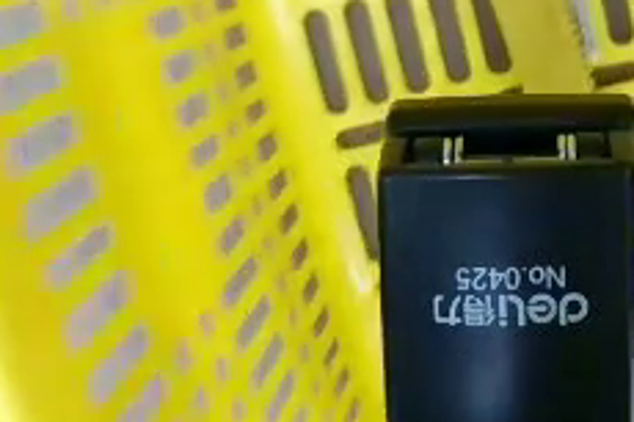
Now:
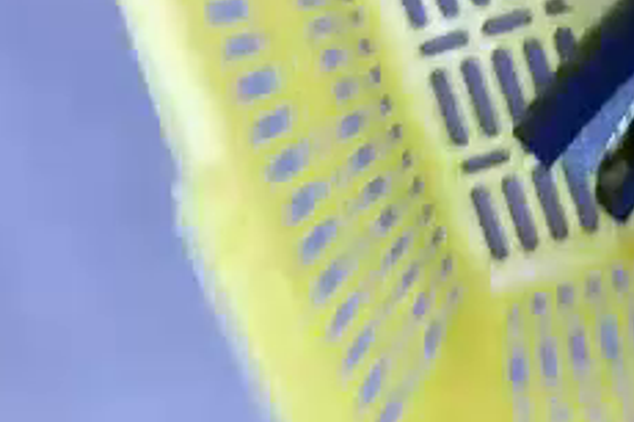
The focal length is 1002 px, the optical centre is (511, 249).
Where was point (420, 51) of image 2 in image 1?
[335, 142]
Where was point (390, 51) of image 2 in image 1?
[297, 139]
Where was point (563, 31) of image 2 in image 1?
hidden
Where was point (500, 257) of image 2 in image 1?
hidden
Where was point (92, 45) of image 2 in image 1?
out of view
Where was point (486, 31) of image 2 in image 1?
hidden
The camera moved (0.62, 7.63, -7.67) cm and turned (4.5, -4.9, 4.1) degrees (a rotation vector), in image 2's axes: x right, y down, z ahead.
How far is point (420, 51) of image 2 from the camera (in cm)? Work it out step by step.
Same point in image 1: (335, 142)
Lens distortion: small
With the camera's turn undone = (335, 142) rotated by (-4.5, 4.9, -4.1) degrees = (419, 231)
Parallax in y = 231 − 51 = 180 px
Pixels from centre = 231 − 249 = -18 px
Depth = (focal length × move down − pixels from centre × move ahead) ÷ parallax = (1002 × 7.63 − (-18) × (-7.67)) ÷ 180 = (7645.26 − 138.06) ÷ 180 = 7507.2 ÷ 180 = 41.7 cm
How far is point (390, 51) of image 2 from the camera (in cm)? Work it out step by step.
Same point in image 1: (297, 139)
Lens distortion: small
With the camera's turn undone = (297, 139) rotated by (-4.5, 4.9, -4.1) degrees = (382, 231)
Parallax in y = 231 − 51 = 180 px
Pixels from centre = 231 − 249 = -18 px
Depth = (focal length × move down − pixels from centre × move ahead) ÷ parallax = (1002 × 7.63 − (-18) × (-7.67)) ÷ 180 = (7645.26 − 138.06) ÷ 180 = 7507.2 ÷ 180 = 41.7 cm
